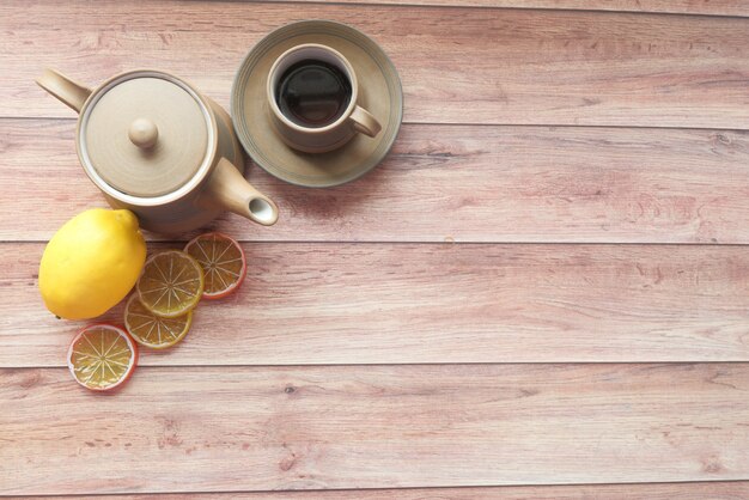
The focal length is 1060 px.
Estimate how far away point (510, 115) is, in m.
0.947
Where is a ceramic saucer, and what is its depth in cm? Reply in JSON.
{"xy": [370, 98], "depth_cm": 90.3}
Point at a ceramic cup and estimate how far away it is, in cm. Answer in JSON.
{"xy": [326, 130], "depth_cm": 85.3}
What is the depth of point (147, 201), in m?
0.813
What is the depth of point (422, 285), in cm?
93.8
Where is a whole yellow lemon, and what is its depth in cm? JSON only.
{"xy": [91, 263], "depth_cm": 82.0}
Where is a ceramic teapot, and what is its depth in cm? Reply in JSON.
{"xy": [160, 150], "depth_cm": 80.5}
